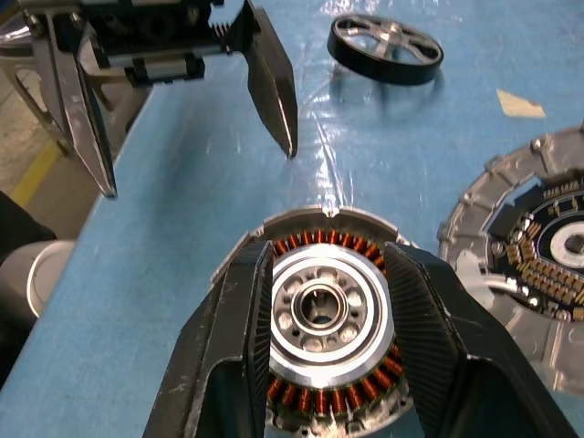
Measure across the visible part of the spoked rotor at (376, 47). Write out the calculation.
Physical size: about 7.7 cm
Edge pixels: (330, 32), (437, 68)
Apparent size = sqrt((437 - 330)^2 + (68 - 32)^2) = 113 px
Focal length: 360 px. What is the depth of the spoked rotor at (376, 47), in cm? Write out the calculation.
Distance from the camera = focal length * physical size / apparent size = 360 * 7.7 / 113 = 24.5 cm
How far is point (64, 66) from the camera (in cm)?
12.6
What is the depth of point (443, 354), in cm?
6.4
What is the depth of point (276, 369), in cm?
13.4
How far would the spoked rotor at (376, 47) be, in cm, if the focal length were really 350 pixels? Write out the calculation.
Distance from the camera = focal length * physical size / apparent size = 350 * 7.7 / 113 = 23.8 cm
